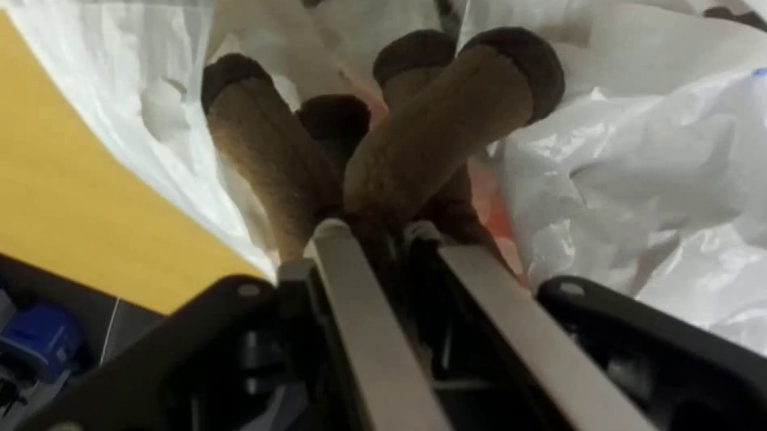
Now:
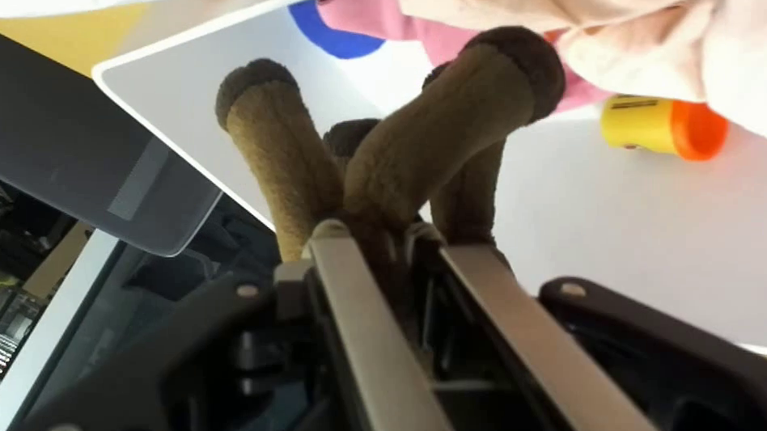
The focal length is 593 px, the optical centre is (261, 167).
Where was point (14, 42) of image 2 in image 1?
hidden
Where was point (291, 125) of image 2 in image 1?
moved
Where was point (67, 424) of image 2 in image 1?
on the gripper
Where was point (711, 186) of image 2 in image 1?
out of view
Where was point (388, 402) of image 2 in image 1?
on the gripper
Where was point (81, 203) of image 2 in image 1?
out of view
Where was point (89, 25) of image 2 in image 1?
hidden
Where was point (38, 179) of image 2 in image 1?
out of view
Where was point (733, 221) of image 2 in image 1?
out of view
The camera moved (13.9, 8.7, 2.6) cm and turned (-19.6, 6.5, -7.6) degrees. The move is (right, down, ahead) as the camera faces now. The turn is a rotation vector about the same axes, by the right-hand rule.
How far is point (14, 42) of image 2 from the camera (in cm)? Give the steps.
Same point in image 1: hidden, so can't triangulate
Depth ≈ 87.7 cm
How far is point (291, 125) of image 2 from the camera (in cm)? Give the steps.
Same point in image 1: it moved, so can't triangulate
Depth ≈ 15.7 cm
